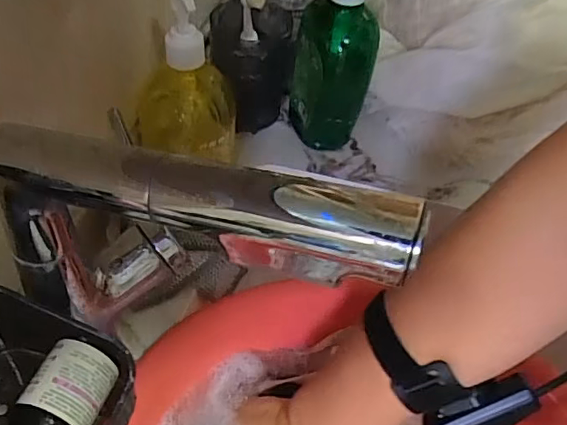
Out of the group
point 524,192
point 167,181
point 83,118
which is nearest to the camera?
point 167,181

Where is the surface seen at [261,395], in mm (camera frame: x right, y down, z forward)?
(-19, 149, 408)

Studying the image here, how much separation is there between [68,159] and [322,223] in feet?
0.353

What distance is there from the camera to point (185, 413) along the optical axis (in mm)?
380

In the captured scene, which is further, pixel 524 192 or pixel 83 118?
pixel 83 118

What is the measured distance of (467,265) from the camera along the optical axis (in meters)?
0.278

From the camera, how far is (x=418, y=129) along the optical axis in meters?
0.574

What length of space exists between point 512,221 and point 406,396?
11.6cm

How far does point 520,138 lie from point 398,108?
0.118 m

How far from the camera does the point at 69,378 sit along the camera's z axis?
10.01 inches

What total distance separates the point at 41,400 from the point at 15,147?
12.3cm

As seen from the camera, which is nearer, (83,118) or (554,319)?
(554,319)

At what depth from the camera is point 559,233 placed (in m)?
0.254

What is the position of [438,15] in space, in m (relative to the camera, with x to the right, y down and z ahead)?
(0.144, -0.182, 0.566)

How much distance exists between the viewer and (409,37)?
58.1 cm

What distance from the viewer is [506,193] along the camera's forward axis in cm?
27.0

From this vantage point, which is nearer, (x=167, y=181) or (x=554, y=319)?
(x=167, y=181)

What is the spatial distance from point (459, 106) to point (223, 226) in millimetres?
391

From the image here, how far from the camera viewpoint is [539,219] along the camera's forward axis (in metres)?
0.257

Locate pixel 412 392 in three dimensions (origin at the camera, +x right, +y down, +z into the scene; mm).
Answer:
(74, 106, 304)

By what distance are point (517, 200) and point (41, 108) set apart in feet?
1.783

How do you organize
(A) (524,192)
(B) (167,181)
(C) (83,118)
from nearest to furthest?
(B) (167,181) → (A) (524,192) → (C) (83,118)

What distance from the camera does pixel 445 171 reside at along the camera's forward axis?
559 mm
